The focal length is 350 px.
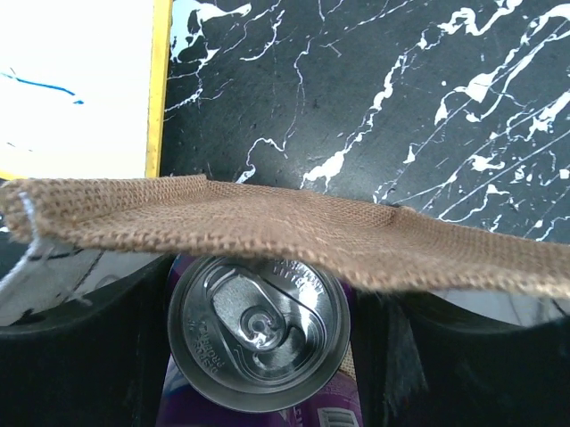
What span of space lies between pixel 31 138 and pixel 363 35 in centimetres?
19.6

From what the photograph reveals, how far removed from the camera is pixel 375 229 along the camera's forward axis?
0.642 ft

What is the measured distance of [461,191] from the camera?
0.737 feet

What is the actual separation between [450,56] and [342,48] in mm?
69

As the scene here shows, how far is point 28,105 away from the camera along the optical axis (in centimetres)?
16.5

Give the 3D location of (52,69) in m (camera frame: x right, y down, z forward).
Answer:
(-0.103, -0.063, 0.153)

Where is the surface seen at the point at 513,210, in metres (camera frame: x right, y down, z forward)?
(0.149, -0.002, 0.226)

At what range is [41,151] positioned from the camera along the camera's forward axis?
0.591 ft

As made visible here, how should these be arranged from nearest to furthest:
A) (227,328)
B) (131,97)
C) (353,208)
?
(227,328) < (131,97) < (353,208)

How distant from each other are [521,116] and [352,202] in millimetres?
123

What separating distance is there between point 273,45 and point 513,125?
16.1 centimetres

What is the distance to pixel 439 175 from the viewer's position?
22.4 cm

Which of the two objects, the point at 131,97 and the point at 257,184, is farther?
the point at 257,184

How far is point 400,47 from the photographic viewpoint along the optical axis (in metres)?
0.22

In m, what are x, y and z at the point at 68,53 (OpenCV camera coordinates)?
(-0.092, -0.068, 0.148)

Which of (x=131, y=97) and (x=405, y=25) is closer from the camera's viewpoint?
(x=131, y=97)

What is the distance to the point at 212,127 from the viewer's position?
0.22 meters

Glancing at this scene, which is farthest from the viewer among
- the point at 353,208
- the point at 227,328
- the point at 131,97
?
the point at 353,208

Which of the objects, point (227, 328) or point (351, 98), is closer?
point (227, 328)

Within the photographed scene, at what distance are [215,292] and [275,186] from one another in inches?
5.21

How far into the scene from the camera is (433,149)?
223 mm

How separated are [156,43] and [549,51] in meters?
0.24

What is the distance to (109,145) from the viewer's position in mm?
172
